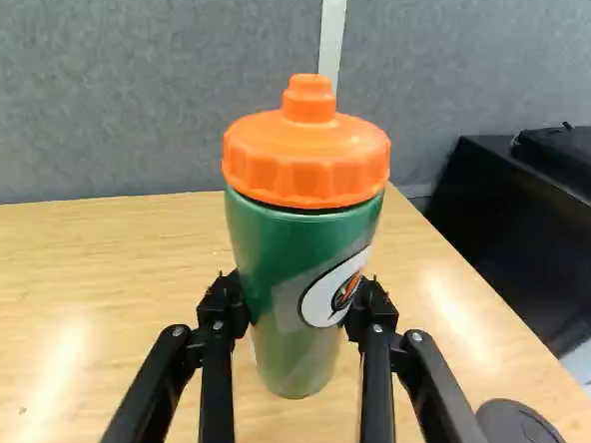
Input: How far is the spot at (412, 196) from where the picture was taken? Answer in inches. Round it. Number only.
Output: 27
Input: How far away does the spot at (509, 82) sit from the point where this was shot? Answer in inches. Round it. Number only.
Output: 21
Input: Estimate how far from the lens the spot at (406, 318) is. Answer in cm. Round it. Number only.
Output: 31
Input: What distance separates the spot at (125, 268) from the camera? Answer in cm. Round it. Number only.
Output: 36
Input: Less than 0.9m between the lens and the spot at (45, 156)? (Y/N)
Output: Y.
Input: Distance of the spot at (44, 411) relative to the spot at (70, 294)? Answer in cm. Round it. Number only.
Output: 15
